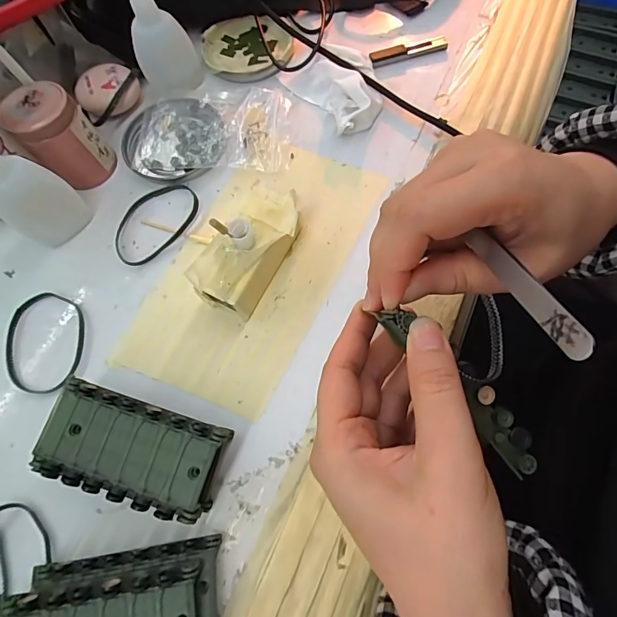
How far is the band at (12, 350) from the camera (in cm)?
27.3
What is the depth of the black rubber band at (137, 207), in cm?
30.7
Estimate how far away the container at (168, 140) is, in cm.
33.1
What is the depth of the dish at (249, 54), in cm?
37.1
